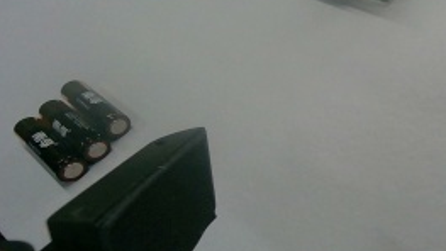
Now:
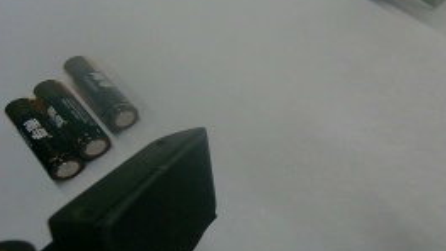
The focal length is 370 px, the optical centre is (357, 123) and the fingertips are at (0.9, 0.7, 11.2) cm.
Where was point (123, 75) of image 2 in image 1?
[114, 93]
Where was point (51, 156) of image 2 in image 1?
[58, 159]
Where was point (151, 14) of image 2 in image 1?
[136, 41]
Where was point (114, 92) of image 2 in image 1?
[106, 105]
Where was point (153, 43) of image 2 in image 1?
[139, 64]
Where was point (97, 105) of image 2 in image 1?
[90, 119]
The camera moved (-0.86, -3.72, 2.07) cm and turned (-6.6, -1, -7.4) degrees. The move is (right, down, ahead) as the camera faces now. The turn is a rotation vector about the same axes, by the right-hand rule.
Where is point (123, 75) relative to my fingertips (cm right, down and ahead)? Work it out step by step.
In image 1: (114, 93)
Lens distortion: small
With the camera's turn undone = (114, 93) rotated by (6.6, 1, 7.4) degrees = (127, 19)
Parallax in y = 19 - 75 = -56 px
Pixels from centre = 19 - 123 = -104 px
Depth = (focal length · move down - pixels from centre · move ahead) / parallax = (370 · (-3.72) - (-104) · 2.07) / (-56) = (-1376.4 - (-215.28)) / (-56) = -1161.12 / (-56) = 20.7 cm
Right of the camera = (x - centre x) · depth / focal length = (123 - 357) · 20.7 / 370 = -13.1 cm
Down from the camera = (y - centre y) · depth / focal length = (75 - 123) · 20.7 / 370 = -2.7 cm
From the fingertips = (right, down, depth) - fingertips = (-13.1, -2.7, 20.7) - (0.9, 0.7, 11.2) = (-14.0, -3.4, 9.5) cm
Between the fingers? no
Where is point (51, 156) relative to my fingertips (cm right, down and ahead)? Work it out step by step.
In image 1: (58, 159)
Lens distortion: small
With the camera's turn undone = (58, 159) rotated by (6.6, 1, 7.4) degrees = (69, 78)
Parallax in y = 78 - 156 = -78 px
Pixels from centre = 78 - 123 = -45 px
Depth = (focal length · move down - pixels from centre · move ahead) / parallax = (370 · (-3.72) - (-45) · 2.07) / (-78) = (-1376.4 - (-93.15)) / (-78) = -1283.25 / (-78) = 16.5 cm
Right of the camera ≈ -13.8 cm
Down from the camera ≈ 1.5 cm
From the fingertips = (right, down, depth) - fingertips = (-13.8, 1.5, 16.5) - (0.9, 0.7, 11.2) = (-14.7, 0.8, 5.3) cm
Between the fingers? no
